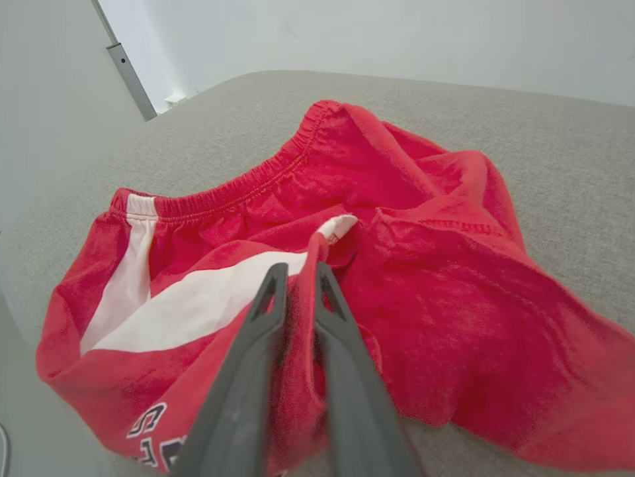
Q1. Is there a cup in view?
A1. No, there is no cup in view.

Q2. Would you say the garment near 448,265 sits under 16 cm away from the camera?
A2. yep

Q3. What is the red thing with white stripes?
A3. A piece of clothing, likely shorts or pants

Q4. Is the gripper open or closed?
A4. The gripper is mostly closed, pinching some fabric between its fingers.

